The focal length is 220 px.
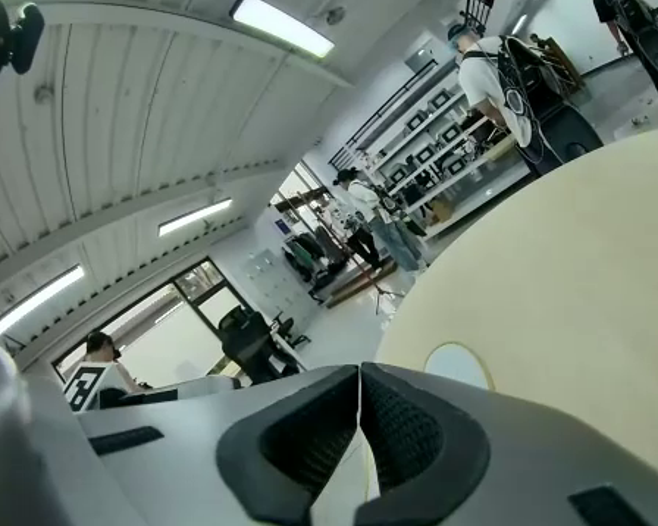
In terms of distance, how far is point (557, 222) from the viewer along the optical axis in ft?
1.131

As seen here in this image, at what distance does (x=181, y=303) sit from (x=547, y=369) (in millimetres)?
5077

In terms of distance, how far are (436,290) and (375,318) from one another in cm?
218.1

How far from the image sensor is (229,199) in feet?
10.911

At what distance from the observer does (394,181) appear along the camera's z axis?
10.383 feet

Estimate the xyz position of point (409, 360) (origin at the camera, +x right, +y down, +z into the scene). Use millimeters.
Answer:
(160, 203, 418)

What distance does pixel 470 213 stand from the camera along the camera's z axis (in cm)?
287.9

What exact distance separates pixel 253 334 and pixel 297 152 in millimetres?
3382

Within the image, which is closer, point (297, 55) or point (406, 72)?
point (297, 55)

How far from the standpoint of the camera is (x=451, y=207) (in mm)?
2914

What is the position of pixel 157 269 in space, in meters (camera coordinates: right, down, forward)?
(-3.166, 0.146, 3.672)

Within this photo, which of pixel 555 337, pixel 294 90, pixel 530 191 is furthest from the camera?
pixel 294 90

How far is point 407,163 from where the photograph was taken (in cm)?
291.3

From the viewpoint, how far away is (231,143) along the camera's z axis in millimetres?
2689

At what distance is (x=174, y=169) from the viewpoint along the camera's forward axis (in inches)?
91.65

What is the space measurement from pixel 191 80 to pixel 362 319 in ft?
10.574

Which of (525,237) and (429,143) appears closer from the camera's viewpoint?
(525,237)

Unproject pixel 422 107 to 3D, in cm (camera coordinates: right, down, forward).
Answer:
(119.9, -208.5, 241.9)

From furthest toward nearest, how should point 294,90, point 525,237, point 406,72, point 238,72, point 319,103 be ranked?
point 406,72
point 319,103
point 294,90
point 238,72
point 525,237

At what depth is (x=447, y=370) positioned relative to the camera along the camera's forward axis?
30.1cm

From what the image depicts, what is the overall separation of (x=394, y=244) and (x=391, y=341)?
6.310ft

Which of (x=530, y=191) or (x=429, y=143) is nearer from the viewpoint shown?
(x=530, y=191)

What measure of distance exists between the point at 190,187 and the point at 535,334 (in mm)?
3489
